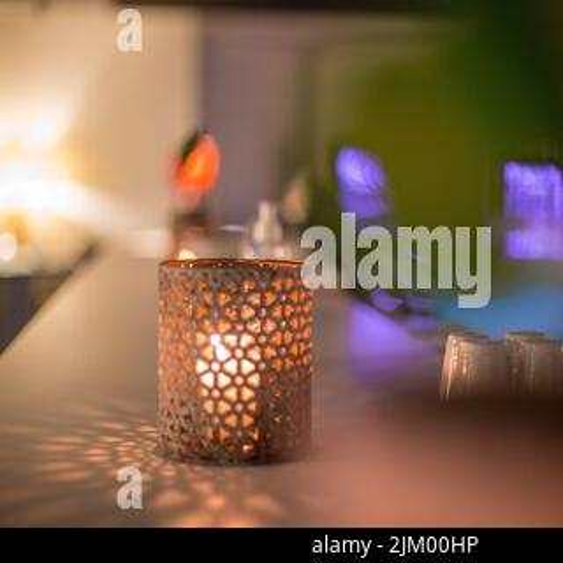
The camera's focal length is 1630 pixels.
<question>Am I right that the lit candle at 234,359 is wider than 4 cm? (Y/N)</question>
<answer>Y.</answer>
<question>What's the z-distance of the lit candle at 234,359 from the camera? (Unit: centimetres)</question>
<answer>Looks like 79.1 cm.</answer>
